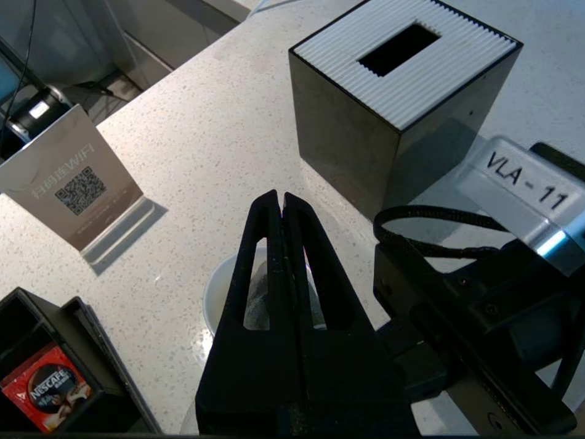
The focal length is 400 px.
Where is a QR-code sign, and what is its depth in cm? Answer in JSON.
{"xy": [77, 195], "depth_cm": 40.7}
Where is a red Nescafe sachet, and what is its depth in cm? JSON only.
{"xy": [47, 389], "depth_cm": 34.9}
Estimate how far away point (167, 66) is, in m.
1.239
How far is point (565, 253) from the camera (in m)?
0.141
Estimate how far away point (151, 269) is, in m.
0.442
